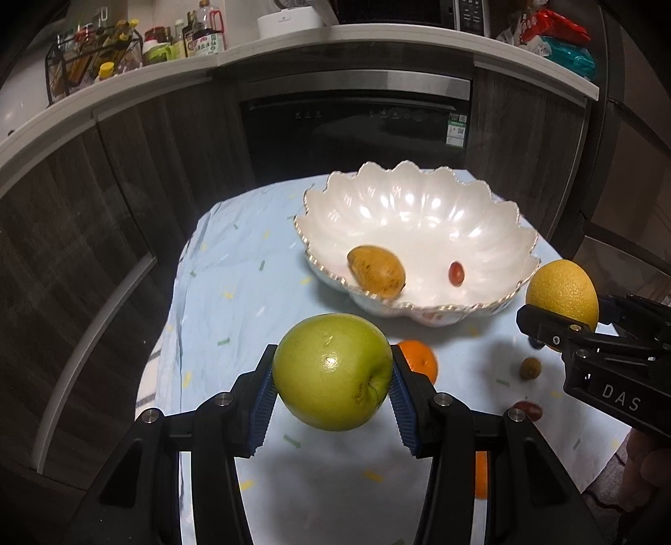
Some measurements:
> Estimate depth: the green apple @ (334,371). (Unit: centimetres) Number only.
8.1
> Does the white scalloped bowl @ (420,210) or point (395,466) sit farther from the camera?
white scalloped bowl @ (420,210)
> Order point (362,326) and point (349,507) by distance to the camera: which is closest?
point (362,326)
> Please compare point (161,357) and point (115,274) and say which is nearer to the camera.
point (161,357)
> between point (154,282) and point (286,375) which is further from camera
point (154,282)
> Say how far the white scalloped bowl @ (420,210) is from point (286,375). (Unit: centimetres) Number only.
34.1
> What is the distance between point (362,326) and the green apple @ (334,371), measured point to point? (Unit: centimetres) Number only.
2.1
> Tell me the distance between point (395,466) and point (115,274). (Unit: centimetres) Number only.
54.9
